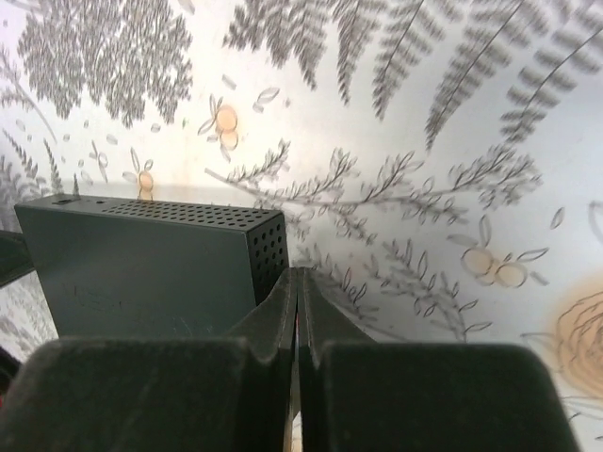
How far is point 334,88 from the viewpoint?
0.121 meters

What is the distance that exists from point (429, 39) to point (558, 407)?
10.2 cm

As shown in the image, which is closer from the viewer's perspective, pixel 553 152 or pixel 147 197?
pixel 553 152

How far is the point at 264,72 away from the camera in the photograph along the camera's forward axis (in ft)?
0.430

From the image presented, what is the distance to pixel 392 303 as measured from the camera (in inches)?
5.41

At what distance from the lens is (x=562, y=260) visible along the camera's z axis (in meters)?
0.106

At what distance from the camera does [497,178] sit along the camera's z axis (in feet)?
0.353

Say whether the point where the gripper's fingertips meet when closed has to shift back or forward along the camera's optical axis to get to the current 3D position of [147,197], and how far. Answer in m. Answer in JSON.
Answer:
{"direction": "forward", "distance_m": 0.034}

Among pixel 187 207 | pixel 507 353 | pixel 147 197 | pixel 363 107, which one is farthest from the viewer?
pixel 147 197

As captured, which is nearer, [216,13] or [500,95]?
[500,95]

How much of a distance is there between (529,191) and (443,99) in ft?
0.119

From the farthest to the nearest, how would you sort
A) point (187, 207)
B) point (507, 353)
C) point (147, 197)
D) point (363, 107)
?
point (147, 197) > point (187, 207) > point (363, 107) > point (507, 353)

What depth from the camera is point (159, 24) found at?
14.6cm

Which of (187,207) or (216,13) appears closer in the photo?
(216,13)

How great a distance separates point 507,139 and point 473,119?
0.011m

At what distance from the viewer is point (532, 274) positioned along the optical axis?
0.111 metres

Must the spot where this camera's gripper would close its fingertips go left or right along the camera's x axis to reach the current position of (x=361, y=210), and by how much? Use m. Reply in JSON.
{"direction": "right", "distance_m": 0.022}

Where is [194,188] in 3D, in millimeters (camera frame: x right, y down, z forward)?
(-48, -19, 166)

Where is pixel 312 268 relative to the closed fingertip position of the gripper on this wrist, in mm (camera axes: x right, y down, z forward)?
(6, -4, 0)

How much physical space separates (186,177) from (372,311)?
9.9cm

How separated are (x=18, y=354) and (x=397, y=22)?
0.419 meters

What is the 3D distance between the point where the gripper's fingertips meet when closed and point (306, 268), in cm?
0.6

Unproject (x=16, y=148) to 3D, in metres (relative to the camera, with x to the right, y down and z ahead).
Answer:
(-0.177, -0.051, 0.226)

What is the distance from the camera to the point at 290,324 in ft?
0.295

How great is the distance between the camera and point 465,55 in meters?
0.101

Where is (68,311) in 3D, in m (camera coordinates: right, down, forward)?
(-0.131, 0.045, 0.205)

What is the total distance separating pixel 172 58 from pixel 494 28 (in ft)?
0.381
